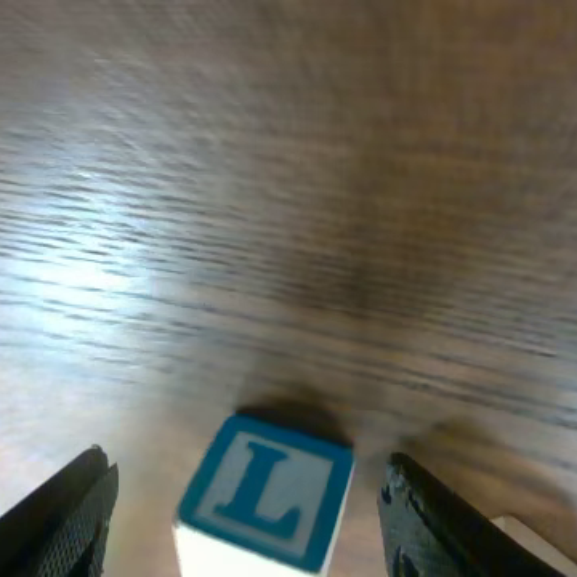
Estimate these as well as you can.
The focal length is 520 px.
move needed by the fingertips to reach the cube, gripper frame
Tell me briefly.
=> Move the gripper 0.3 centimeters to the right, 0.8 centimeters down and 0.3 centimeters back.
